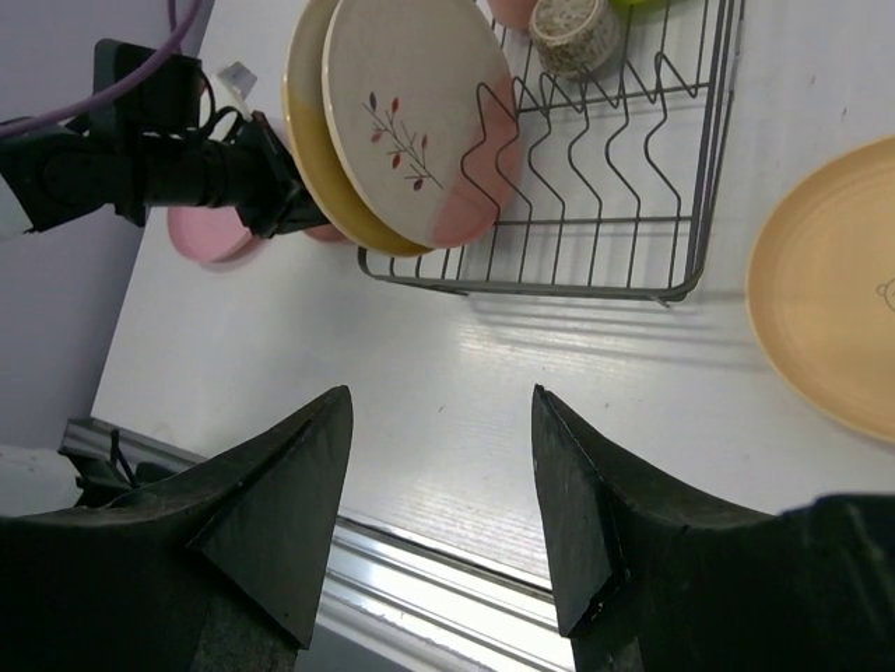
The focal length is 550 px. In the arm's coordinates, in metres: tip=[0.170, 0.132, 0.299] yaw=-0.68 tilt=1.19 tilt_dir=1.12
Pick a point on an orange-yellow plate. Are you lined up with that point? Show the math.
Orange-yellow plate: pixel (825, 308)
Spot straight below the gripper: (652, 447)
Gap right in the picture: about 0.119 m
Gap up in the picture: about 0.087 m
Picture right, in the arm's axes = (cos(yaw), sin(yaw)) = (cos(-0.68), sin(-0.68)) = (0.778, -0.629)
Picture up, in the arm's axes = (-sin(yaw), cos(yaw)) = (0.629, 0.778)
Move = gap right * picture right + gap up * picture up = 0.119 * (0.778, -0.629) + 0.087 * (0.629, 0.778) = (0.147, -0.007) m
Goal = tip + move = (0.170, 0.132) + (0.147, -0.007) = (0.317, 0.125) m
Distance to move = sqrt(0.147^2 + (-0.007)^2) = 0.147 m
Lined up (within 0.02 m)? 0.147 >= 0.02, so no
